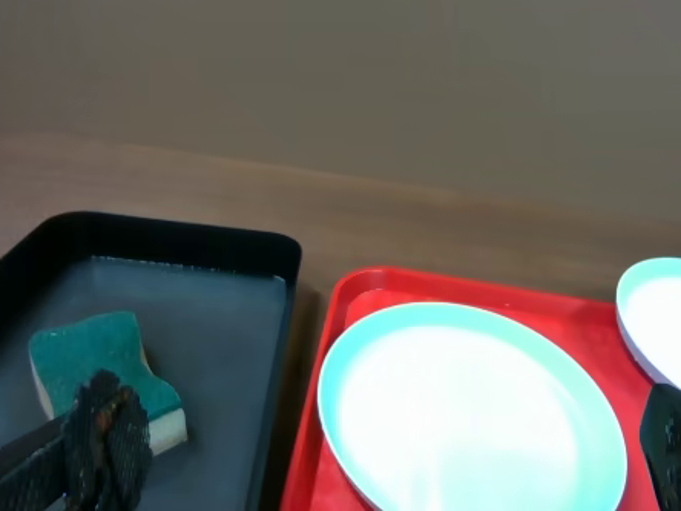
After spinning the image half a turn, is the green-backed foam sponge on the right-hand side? yes
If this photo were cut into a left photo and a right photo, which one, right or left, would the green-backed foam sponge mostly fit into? left
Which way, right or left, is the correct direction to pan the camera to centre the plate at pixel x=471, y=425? right
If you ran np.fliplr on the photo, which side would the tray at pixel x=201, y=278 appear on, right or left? right
